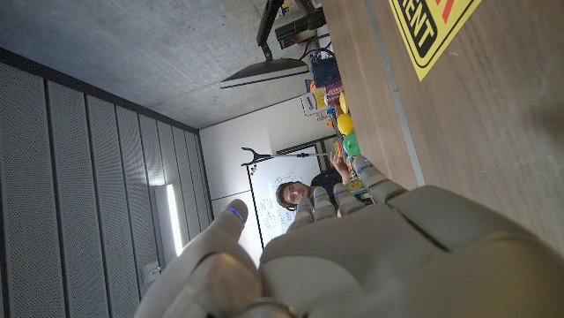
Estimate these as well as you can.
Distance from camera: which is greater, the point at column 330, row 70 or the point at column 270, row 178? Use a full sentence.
Measured from the camera, the farther of the point at column 330, row 70 and the point at column 270, row 178 is the point at column 270, row 178.

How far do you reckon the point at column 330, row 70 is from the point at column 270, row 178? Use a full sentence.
The distance from the point at column 330, row 70 to the point at column 270, row 178 is 1.38 meters.

